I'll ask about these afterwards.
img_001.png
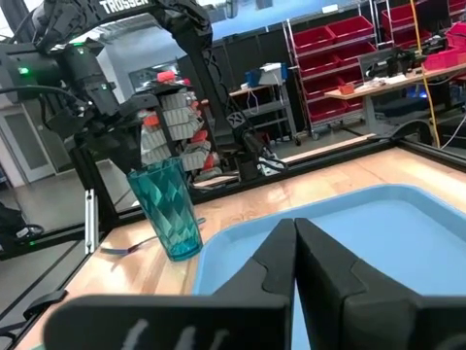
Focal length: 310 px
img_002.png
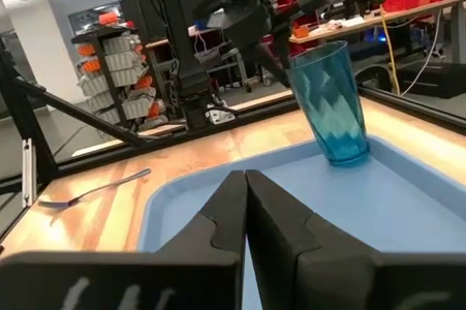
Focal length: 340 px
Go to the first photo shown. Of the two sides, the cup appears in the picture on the left.
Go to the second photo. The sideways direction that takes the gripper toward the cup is right.
